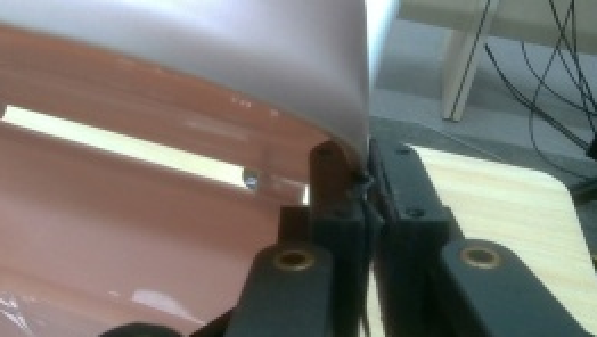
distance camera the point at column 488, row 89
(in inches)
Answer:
72.4
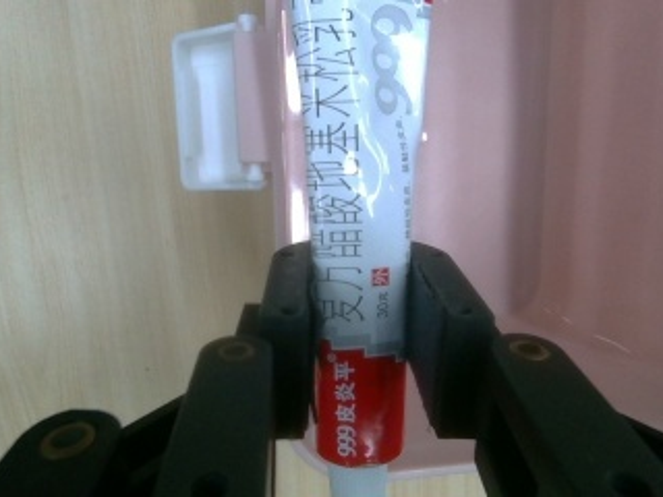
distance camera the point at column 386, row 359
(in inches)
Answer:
3.6
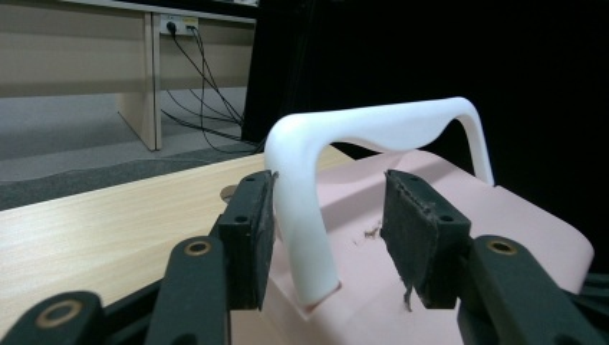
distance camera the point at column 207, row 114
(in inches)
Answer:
81.6
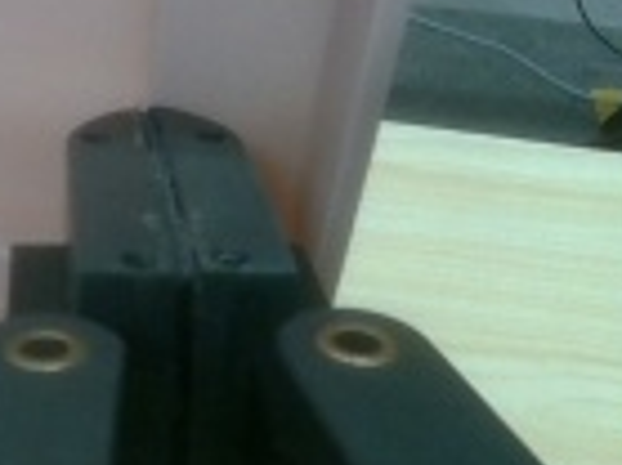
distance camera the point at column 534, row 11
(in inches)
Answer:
61.9
